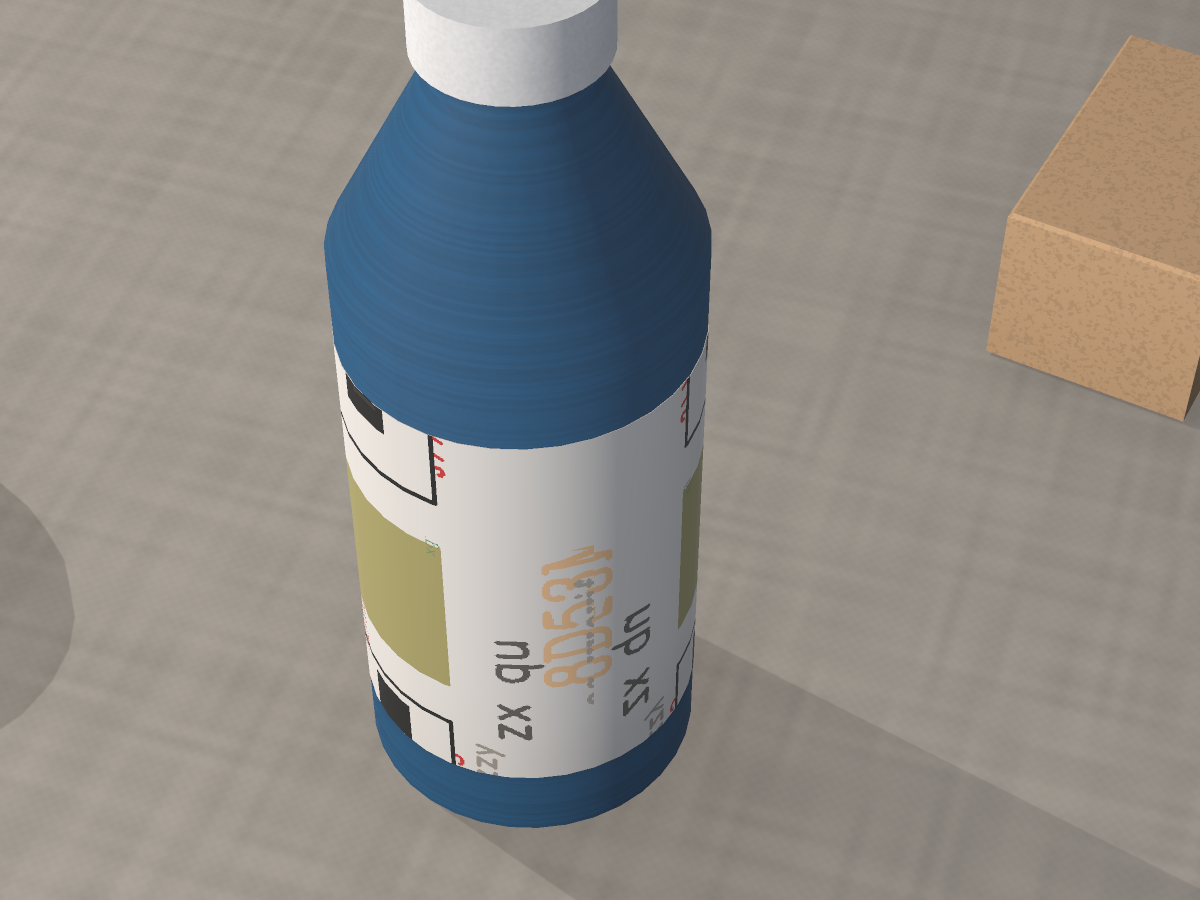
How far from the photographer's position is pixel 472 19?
0.32 m

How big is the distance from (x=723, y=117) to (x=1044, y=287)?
0.11 meters

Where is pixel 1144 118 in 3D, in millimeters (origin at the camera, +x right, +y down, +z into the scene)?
(116, -70, 502)

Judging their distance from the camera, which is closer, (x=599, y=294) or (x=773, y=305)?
(x=599, y=294)

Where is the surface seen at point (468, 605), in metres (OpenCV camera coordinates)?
(-0.021, 0.025, 0.380)

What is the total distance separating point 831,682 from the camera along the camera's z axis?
0.45 metres

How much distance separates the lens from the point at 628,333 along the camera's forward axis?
344mm

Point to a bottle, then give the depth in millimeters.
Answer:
(523, 415), 348 millimeters

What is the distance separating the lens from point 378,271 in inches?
13.59

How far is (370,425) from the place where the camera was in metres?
0.36

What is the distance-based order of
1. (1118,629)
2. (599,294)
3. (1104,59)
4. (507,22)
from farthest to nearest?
(1104,59) > (1118,629) > (599,294) > (507,22)

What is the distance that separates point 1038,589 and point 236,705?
0.16 metres

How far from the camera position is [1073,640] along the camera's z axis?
1.484 feet

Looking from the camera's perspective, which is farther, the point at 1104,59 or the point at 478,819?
the point at 1104,59

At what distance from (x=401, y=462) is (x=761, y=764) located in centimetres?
10.7

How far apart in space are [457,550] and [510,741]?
48 mm

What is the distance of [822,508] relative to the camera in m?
0.48

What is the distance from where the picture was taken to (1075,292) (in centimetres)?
48.5
